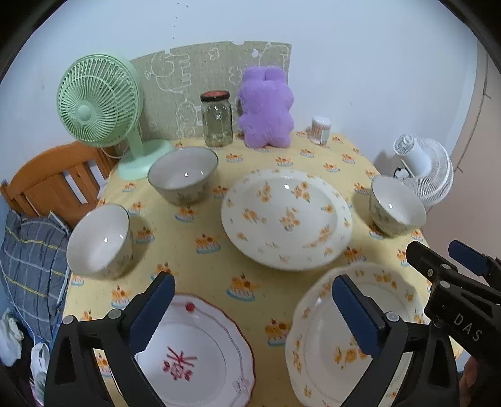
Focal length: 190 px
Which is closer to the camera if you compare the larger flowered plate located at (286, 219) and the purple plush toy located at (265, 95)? The larger flowered plate.
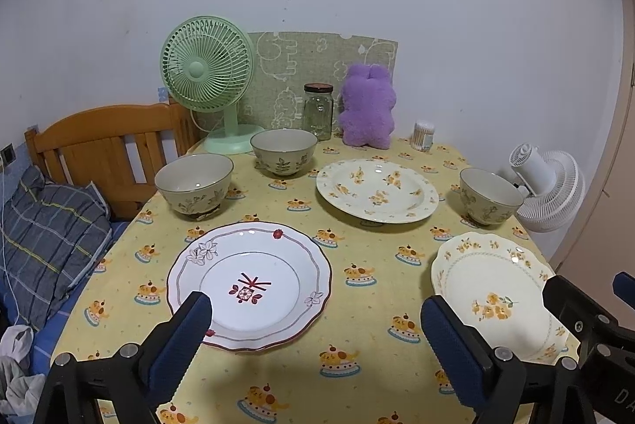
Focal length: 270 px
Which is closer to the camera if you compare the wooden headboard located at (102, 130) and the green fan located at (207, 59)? The green fan.
